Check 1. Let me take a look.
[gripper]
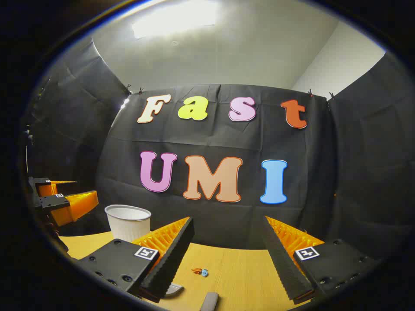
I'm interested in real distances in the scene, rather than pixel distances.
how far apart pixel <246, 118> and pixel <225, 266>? About 909 millimeters.
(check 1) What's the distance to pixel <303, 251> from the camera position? Estimated at 50 millimeters.
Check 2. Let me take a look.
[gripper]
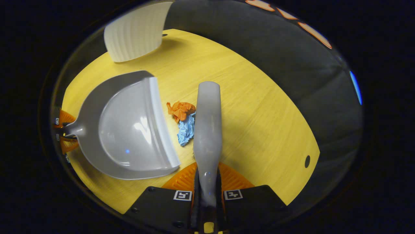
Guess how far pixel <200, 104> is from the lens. The depth is 126 millimeters.
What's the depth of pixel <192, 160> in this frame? Roughly 152 millimeters.
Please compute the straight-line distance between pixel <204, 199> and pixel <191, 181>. About 25 millimeters, straight-line.
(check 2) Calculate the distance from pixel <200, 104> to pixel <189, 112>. approx 38 millimeters
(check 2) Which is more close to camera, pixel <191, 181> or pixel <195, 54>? pixel <191, 181>
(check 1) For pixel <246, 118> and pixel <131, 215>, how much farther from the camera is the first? Close to 359 millimeters.
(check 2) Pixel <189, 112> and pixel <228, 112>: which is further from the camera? Pixel <228, 112> is the more distant one.
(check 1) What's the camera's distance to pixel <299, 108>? 800 millimeters from the camera.
